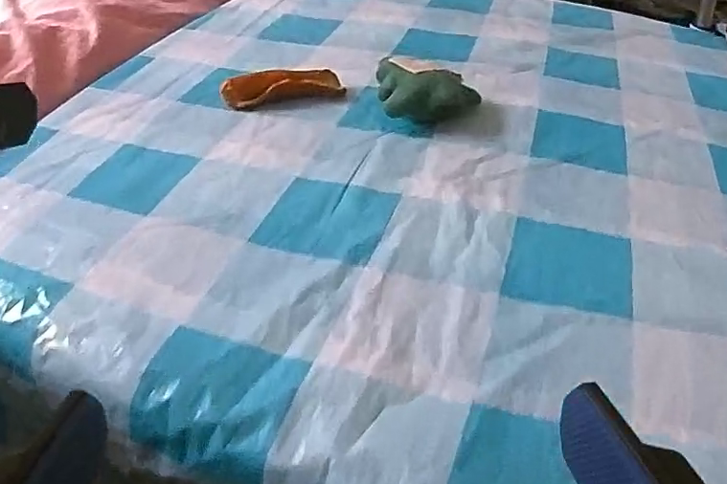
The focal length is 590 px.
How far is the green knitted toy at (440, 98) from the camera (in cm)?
33.9
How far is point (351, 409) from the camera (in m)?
0.19
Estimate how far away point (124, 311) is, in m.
0.23
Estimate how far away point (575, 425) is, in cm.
10.8
